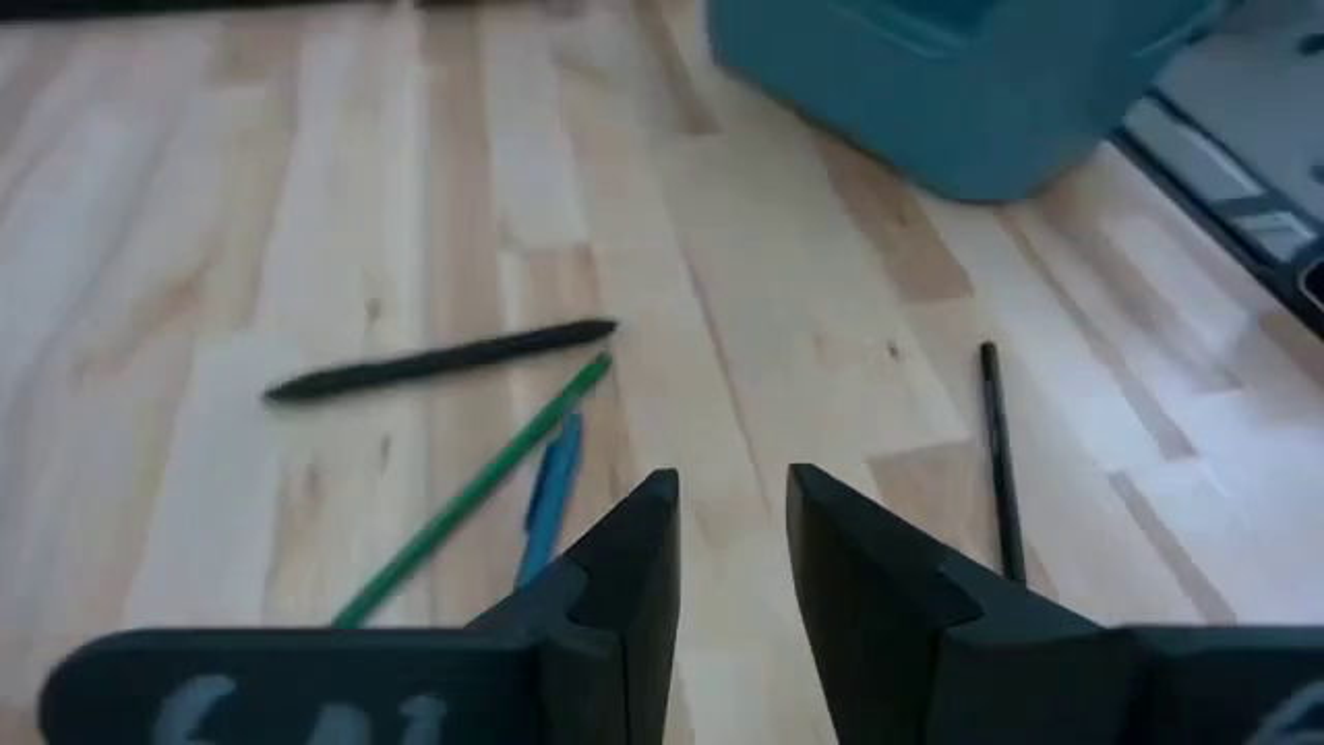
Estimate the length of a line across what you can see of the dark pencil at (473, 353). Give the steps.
True span ≈ 14.5 cm
Opposite edges: (265, 396), (616, 324)
Span in the image = √((616 − 265)² + (396 − 324)²) = 358 px
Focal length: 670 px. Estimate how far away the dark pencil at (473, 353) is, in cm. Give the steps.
Distance = focal length × true span / span in the image = 670 × 14.5 / 358 = 27.1 cm
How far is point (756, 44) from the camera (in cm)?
39.8
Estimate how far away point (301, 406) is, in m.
0.272
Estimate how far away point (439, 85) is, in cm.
42.4
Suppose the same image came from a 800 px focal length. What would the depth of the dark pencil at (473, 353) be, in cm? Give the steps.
Distance = focal length × true span / span in the image = 800 × 14.5 / 358 = 32.4 cm
